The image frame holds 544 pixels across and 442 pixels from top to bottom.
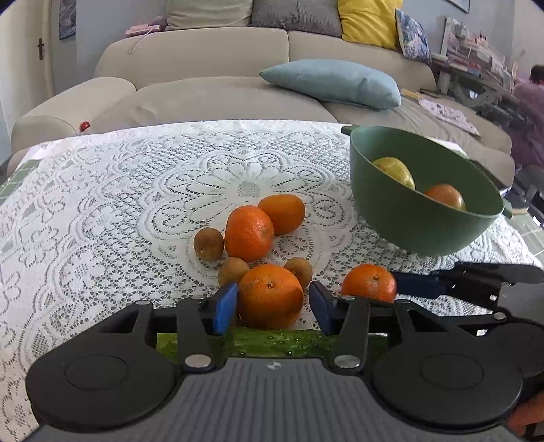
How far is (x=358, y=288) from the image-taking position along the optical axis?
0.542 feet

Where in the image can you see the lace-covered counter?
(102,204)

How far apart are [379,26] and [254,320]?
1.573 m

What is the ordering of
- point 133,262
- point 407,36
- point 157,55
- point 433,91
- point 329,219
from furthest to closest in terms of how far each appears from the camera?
1. point 433,91
2. point 407,36
3. point 157,55
4. point 329,219
5. point 133,262

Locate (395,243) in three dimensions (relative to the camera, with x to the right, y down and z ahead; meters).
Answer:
(0.120, 0.016, 0.229)

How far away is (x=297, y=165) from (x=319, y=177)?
4.0cm

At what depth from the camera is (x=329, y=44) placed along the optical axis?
40.73 inches

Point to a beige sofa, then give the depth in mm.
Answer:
(211, 68), 989 mm

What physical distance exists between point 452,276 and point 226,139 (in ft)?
1.285

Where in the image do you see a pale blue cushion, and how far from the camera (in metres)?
[332, 83], 0.667 metres

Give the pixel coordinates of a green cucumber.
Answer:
(272,342)

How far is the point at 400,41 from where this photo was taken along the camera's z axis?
1041mm

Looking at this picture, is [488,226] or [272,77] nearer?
[488,226]

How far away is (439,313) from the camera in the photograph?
0.185 m

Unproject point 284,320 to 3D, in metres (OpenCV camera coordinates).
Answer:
(0.007, 0.060, 0.155)

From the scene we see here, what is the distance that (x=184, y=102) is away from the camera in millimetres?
592

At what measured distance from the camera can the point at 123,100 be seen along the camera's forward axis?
2.195ft

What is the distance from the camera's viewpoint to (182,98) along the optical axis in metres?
0.619

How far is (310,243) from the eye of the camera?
0.243m

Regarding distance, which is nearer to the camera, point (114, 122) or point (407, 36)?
point (114, 122)

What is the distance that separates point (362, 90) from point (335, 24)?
76.3 centimetres
